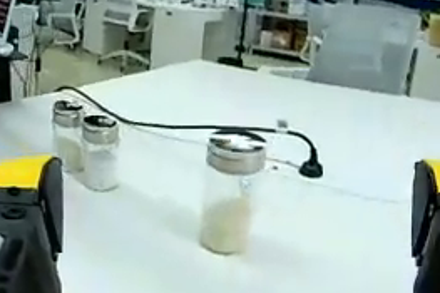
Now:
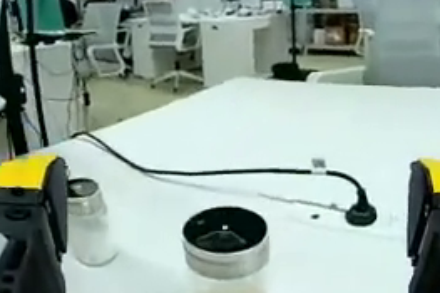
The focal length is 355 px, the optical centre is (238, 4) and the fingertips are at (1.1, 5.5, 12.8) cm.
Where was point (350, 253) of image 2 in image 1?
[304, 198]
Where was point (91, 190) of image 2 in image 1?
[109, 122]
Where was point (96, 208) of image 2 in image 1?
[111, 140]
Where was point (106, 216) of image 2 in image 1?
[116, 150]
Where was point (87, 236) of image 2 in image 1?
[97, 166]
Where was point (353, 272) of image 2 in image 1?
[308, 212]
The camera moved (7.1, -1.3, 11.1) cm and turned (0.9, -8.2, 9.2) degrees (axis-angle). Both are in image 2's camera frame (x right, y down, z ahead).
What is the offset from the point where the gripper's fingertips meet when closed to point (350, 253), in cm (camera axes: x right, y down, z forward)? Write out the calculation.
Same point in image 1: (304, 198)
Lens distortion: too large to triangulate
Depth by eye ~ 27.7 cm
Right of the camera ~ 11.2 cm
Down from the camera ~ 24.9 cm
From the fingertips = (right, down, depth) - fingertips = (11.2, 24.9, 27.7) - (1.1, 5.5, 12.8) = (10.1, 19.4, 14.9) cm
Is that point where the fingertips would close? no
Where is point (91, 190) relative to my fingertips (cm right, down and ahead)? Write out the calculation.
Same point in image 1: (109, 122)
Lens distortion: too large to triangulate
Depth by eye ~ 28.0 cm
Right of the camera ~ -13.9 cm
Down from the camera ~ 17.5 cm
From the fingertips = (right, down, depth) - fingertips = (-13.9, 17.5, 28.0) - (1.1, 5.5, 12.8) = (-15.0, 12.0, 15.2) cm
Is that point where the fingertips would close? no
